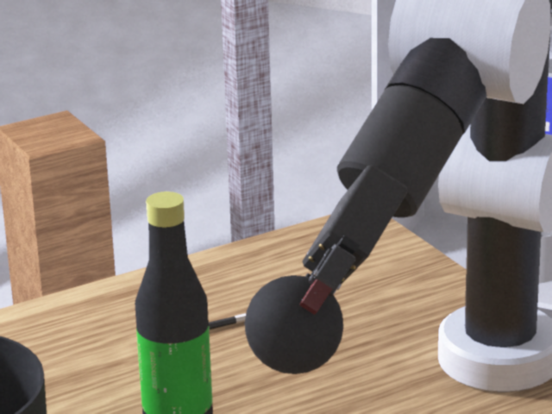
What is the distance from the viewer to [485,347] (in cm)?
154.6

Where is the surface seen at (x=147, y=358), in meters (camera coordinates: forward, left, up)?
(1.424, 0.105, -0.125)

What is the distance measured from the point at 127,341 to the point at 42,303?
4.70 inches

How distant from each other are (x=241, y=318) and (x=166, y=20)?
3251 millimetres

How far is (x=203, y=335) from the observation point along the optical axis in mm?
1423

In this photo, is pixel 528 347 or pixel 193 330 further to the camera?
pixel 528 347

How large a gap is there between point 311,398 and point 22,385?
259mm

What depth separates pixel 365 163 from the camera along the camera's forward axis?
117.9 centimetres

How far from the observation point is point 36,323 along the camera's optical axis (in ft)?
5.493

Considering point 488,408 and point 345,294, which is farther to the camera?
point 345,294

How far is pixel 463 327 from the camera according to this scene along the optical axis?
1578 mm

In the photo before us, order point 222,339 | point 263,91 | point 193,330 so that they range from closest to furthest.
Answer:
point 193,330, point 222,339, point 263,91

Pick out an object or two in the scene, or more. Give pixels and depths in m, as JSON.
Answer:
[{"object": "bottle", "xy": [172, 318], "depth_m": 1.399}]

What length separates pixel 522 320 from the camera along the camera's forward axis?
5.041 feet

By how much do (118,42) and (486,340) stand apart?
325.4 cm

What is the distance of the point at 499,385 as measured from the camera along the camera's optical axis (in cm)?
153.5

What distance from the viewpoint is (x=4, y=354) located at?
1.469 meters

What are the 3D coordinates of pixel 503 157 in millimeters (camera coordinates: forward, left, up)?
(1463, -192, 42)
